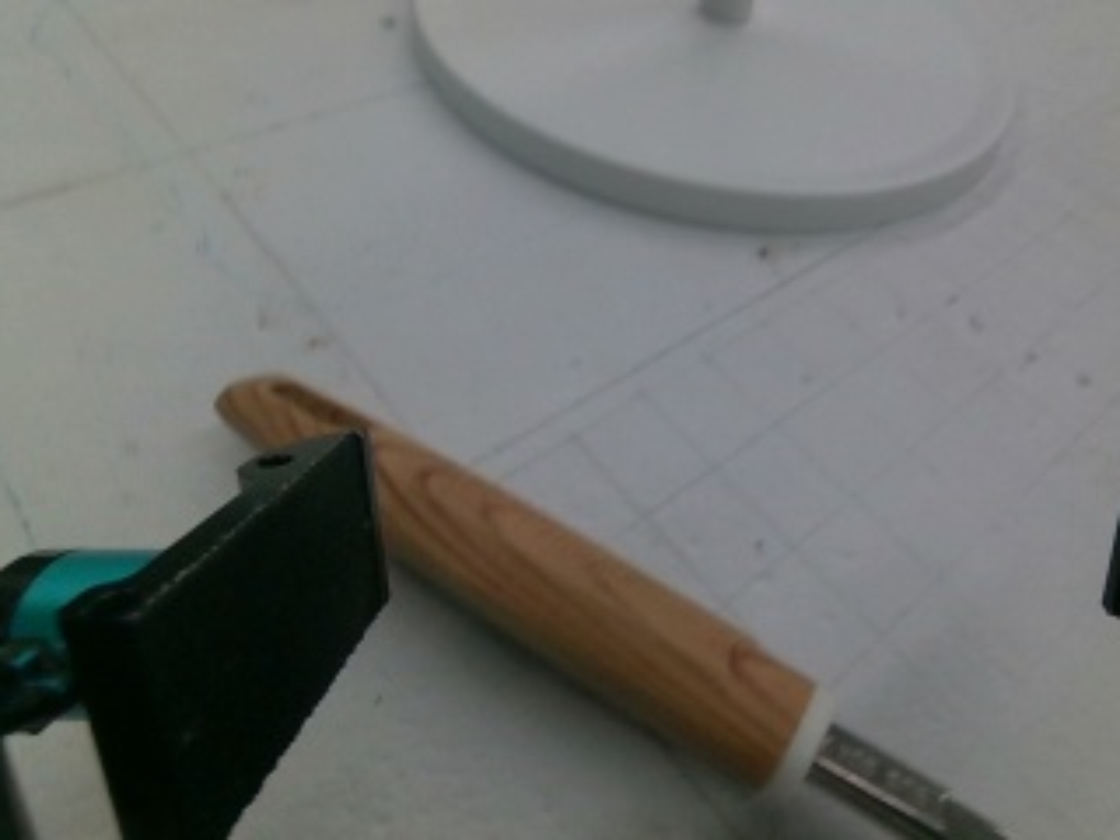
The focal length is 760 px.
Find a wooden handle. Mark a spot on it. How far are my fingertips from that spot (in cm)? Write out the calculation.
Where the fingertips would meet: at (733, 470), depth ≈ 11.4 cm
Wooden handle: at (624, 635), depth ≈ 11.7 cm
Ahead = object depth - fingertip depth = 11.7 - 11.4 = 0.3 cm
Right of the fingertips ≈ -1.6 cm
Down from the fingertips ≈ 2.6 cm
Total distance = √(ahead² + right² + down²) = √(0.3² + (-1.6)² + 2.6²) = 3.1 cm
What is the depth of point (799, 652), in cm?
14.0
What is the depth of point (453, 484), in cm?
13.0
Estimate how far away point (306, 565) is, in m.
0.076
